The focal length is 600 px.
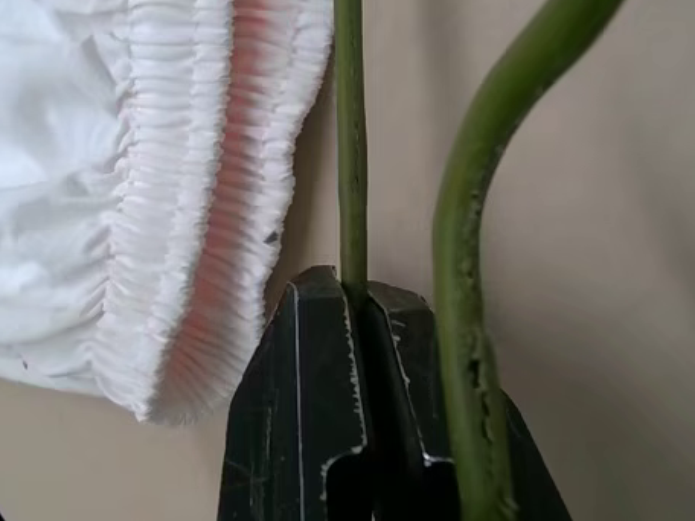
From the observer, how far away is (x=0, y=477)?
7.68 inches

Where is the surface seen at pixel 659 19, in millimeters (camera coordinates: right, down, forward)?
(48, -37, 94)

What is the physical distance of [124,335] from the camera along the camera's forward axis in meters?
0.130

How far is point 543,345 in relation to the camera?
10.6 centimetres

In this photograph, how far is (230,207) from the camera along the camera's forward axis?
0.397ft

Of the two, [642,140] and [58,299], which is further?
[58,299]

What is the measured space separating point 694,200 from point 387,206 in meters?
0.049

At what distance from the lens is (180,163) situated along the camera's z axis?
125mm

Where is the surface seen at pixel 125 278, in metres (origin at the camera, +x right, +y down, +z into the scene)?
(-0.049, 0.004, 0.131)

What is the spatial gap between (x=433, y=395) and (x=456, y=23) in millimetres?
72

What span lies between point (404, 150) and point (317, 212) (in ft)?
0.073

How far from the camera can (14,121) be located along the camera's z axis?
159 millimetres

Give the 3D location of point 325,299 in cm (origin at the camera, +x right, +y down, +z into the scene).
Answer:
(-0.3, 0.5, 7.5)

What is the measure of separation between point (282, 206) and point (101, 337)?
54 mm

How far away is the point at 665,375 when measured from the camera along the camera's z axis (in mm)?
98

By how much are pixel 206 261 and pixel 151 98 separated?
3.8cm

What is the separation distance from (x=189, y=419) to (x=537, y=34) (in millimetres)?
105

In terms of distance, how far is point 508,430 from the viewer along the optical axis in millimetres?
62

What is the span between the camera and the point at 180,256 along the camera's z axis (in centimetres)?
12.3

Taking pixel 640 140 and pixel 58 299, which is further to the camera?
pixel 58 299
